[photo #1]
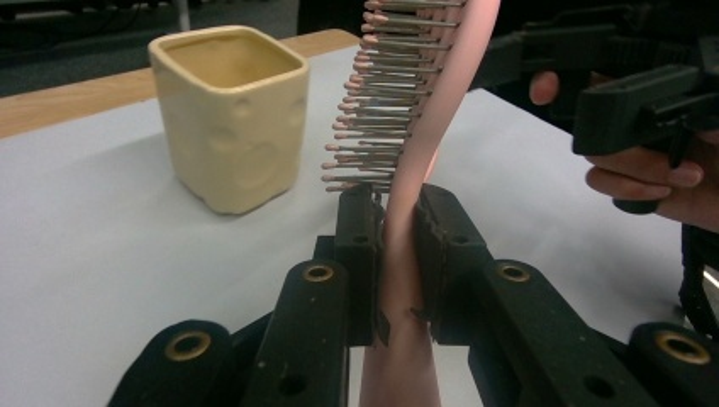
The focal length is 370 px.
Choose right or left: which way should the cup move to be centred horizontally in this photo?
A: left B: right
B: right
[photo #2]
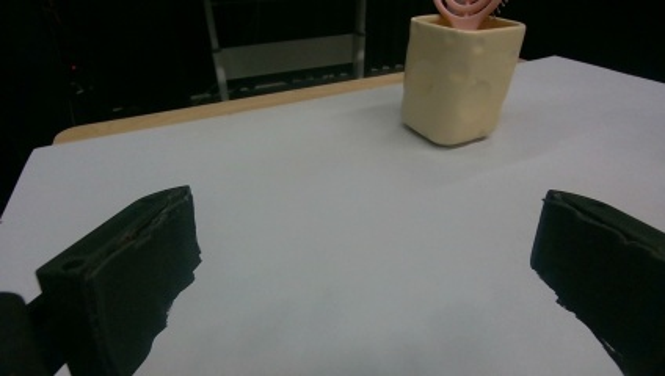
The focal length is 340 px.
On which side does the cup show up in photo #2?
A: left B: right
B: right
